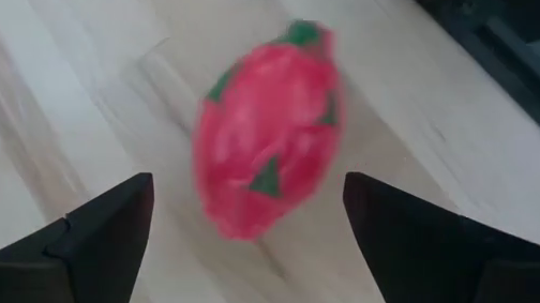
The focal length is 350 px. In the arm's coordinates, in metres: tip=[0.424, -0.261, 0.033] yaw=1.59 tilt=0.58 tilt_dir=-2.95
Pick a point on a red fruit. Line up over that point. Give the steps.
Red fruit: pixel (268, 132)
Where the gripper would land: (252, 190)
Offset right in the picture ≈ 0.005 m
Offset up in the picture ≈ 0.015 m
Picture right, in the arm's axes = (cos(yaw), sin(yaw)) = (cos(1.59), sin(1.59)) = (-0.019, 1.000)
Picture up, in the arm's axes = (-sin(yaw), cos(yaw)) = (-1.000, -0.019)
Move = offset right · picture right + offset up · picture up = 0.005 · (-0.019, 1.000) + 0.015 · (-1.000, -0.019) = (-0.015, 0.005) m
New position = tip + move = (0.424, -0.261) + (-0.015, 0.005) = (0.409, -0.256) m
Distance to move = √((-0.015)² + 0.005²) = 0.016 m
Lined up before the move (within 0.02 m)? 0.016 < 0.02, so yes
